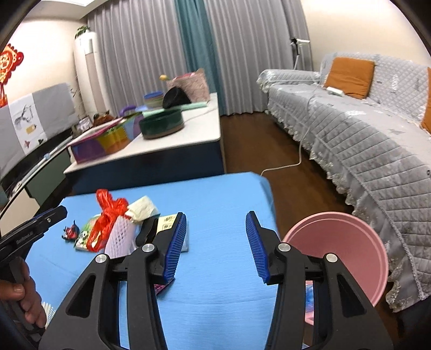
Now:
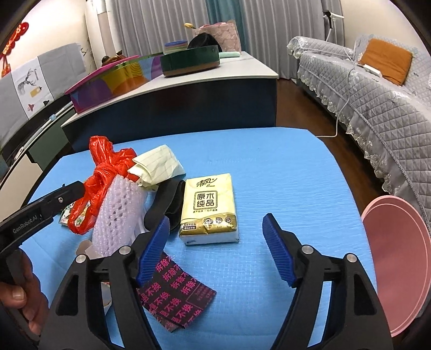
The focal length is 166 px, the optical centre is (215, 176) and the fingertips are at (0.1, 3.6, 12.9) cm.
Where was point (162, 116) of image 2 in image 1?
[143, 172]
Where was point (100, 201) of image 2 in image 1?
[109, 231]
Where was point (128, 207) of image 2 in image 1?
[126, 234]
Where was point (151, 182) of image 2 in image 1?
[138, 219]
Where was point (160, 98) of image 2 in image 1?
[140, 158]
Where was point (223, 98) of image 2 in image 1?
[187, 156]
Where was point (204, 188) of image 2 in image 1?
[168, 221]
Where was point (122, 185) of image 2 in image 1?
[122, 221]
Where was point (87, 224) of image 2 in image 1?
[99, 245]
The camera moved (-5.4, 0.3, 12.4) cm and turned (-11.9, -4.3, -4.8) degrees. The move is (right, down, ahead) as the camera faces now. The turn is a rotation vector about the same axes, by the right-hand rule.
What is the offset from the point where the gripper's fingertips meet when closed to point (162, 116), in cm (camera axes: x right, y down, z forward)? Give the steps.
Same point in image 1: (143, 172)
Lens distortion: too large to triangulate
Depth by eye ≈ 29.4 cm
Right of the camera ≈ -10.3 cm
Down from the camera ≈ -11.7 cm
Offset = (right, down, depth) - fingertips = (-10.3, -11.7, 29.4) - (0.1, 3.6, 12.9) = (-10.4, -15.3, 16.5) cm
Between the fingers? no
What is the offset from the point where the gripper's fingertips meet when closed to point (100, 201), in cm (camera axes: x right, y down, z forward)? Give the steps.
Same point in image 1: (109, 231)
Lens distortion: too large to triangulate
Depth by eye ≈ 15.4 cm
Right of the camera ≈ -13.0 cm
Down from the camera ≈ 2.8 cm
Offset = (right, down, depth) - fingertips = (-13.0, 2.8, 15.4) - (0.1, 3.6, 12.9) = (-13.1, -0.8, 2.5) cm
Between the fingers? no
